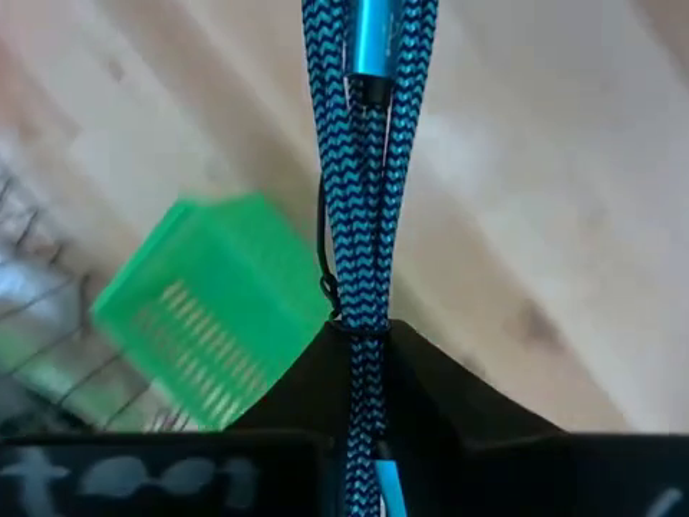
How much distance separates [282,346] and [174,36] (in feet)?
0.586

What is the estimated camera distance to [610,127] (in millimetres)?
174

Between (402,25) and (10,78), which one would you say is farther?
(10,78)

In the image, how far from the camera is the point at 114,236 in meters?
0.299

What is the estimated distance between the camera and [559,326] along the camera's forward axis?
0.216 meters

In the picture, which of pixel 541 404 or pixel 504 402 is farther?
pixel 541 404

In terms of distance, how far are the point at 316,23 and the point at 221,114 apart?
0.160 metres

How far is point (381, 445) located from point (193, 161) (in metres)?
0.201

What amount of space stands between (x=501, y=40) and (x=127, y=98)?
0.191 metres

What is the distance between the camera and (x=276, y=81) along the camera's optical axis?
21.3 centimetres

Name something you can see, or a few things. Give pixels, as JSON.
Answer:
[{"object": "teal-green braided cable", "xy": [359, 187]}]

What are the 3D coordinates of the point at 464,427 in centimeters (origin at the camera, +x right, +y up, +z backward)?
(1.6, -2.2, -6.1)

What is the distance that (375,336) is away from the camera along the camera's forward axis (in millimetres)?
94

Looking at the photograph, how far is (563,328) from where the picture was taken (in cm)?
21.5

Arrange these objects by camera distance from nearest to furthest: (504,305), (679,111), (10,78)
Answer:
(679,111)
(504,305)
(10,78)

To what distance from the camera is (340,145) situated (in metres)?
0.088

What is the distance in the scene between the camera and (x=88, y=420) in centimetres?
27.2

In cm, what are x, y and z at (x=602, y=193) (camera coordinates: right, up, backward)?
(10.1, 2.6, -18.5)
